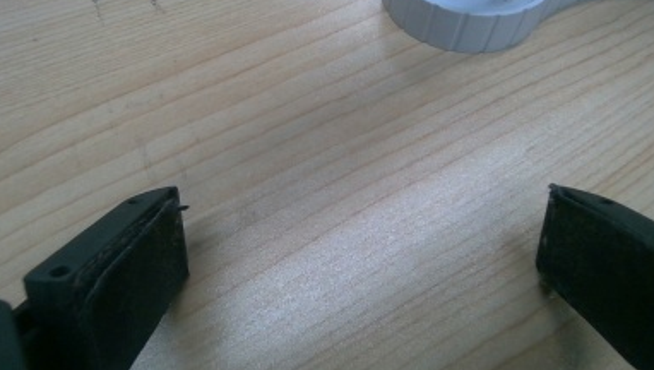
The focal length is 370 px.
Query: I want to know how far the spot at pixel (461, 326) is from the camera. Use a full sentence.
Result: The z-distance from the camera to the spot at pixel (461, 326) is 9.0 cm.
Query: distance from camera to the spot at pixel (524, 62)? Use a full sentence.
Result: The spot at pixel (524, 62) lies at roughly 12.6 cm from the camera.
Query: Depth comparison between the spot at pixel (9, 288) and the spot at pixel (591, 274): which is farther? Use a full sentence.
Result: Comparing how far the spot at pixel (9, 288) and the spot at pixel (591, 274) are from the camera, the farther is the spot at pixel (9, 288).
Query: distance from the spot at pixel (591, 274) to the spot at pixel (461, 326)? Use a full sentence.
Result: The direct distance between the spot at pixel (591, 274) and the spot at pixel (461, 326) works out to 3.1 cm.
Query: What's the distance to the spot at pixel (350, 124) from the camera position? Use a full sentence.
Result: The scene depth at the spot at pixel (350, 124) is 11.5 cm.
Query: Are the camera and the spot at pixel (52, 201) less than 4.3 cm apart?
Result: no
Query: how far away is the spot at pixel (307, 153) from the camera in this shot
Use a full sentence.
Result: The range from the camera to the spot at pixel (307, 153) is 11.1 cm.
